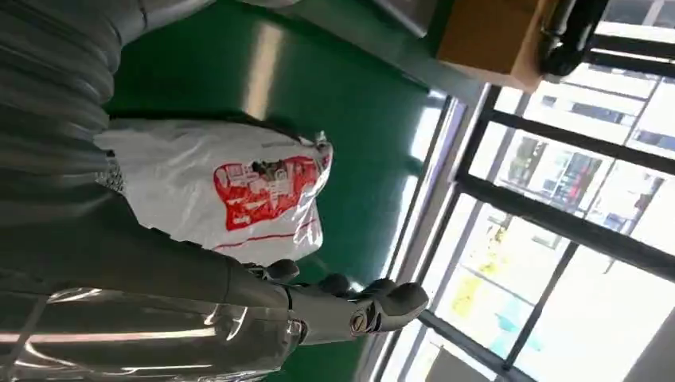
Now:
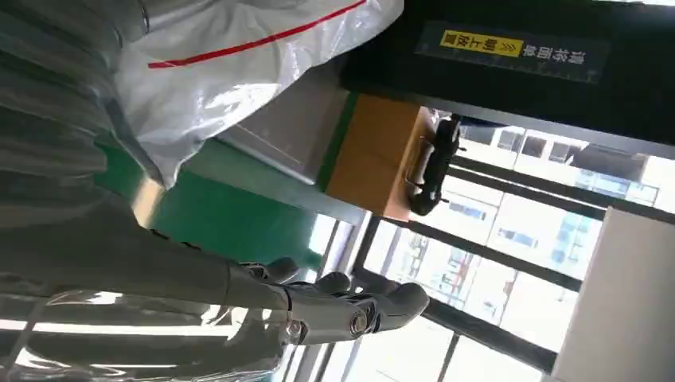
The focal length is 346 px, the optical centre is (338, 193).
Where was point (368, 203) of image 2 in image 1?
[490, 64]
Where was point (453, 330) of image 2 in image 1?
[570, 239]
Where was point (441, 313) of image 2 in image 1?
[557, 220]
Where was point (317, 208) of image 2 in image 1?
[427, 80]
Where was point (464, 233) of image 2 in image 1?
[593, 134]
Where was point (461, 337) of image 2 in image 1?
[580, 245]
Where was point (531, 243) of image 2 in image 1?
out of view
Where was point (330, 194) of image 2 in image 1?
[443, 56]
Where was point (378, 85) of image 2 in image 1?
out of view
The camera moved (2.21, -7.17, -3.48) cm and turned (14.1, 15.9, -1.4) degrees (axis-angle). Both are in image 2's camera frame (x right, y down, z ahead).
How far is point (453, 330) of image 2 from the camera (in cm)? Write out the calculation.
In image 1: (570, 239)
Lens distortion: small
Without the rotation = (570, 239) rotated by (-14.1, -15.9, 1.4) degrees = (457, 323)
Parallax in y = 323 − 330 = -7 px, too small to triangulate
Depth by eye ≈ 276.4 cm
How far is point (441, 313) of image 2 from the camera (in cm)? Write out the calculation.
In image 1: (557, 220)
Lens distortion: small
Without the rotation = (557, 220) rotated by (-14.1, -15.9, 1.4) degrees = (445, 305)
Parallax in y = 305 − 313 = -8 px, too small to triangulate
Depth by eye ≈ 284.8 cm
